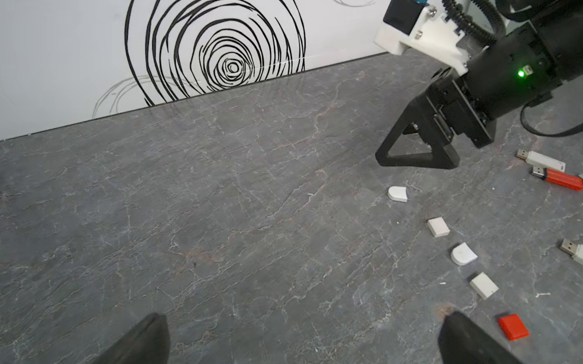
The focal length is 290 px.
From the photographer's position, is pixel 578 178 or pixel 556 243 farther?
pixel 578 178

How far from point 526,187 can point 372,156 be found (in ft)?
0.63

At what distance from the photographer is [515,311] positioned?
26.7 centimetres

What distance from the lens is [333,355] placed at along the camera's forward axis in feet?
0.84

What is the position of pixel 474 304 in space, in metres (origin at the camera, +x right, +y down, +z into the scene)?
(0.172, 0.107, 0.273)

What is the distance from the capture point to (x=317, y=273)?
300 millimetres

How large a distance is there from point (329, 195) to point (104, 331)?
0.26 m

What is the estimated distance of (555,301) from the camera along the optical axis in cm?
27.0

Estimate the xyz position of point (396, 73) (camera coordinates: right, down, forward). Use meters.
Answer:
(0.200, -0.194, 0.531)

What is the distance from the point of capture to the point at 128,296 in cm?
29.6

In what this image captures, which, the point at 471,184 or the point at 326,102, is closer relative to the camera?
the point at 471,184

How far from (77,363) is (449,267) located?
1.145 ft

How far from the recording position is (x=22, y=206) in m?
0.37

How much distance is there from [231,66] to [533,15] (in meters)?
0.46

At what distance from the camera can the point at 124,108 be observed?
1.690ft

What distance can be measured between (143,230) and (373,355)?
0.27m

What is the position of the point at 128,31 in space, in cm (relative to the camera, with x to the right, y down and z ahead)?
(-25.4, -22.2, 45.0)

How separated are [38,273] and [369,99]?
48.1cm

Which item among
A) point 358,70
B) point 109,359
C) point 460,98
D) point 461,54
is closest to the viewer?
point 109,359

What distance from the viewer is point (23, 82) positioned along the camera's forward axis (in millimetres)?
445

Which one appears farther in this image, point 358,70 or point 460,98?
point 358,70

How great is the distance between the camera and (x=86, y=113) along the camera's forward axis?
19.72 inches

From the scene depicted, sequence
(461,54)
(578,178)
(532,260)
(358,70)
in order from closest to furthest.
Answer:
(461,54), (532,260), (578,178), (358,70)
